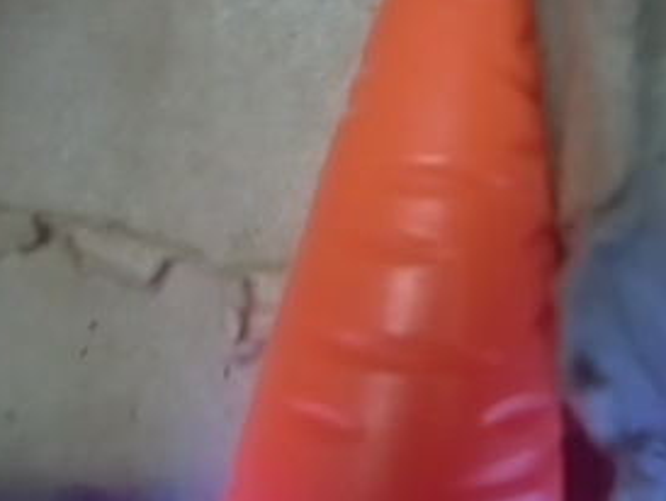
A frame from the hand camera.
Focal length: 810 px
The photo places point (66, 20) at a depth of 6.9 centimetres.
The photo places point (246, 144) at a depth of 6.7 centimetres.
The photo places point (312, 52) at a depth of 6.6 centimetres.
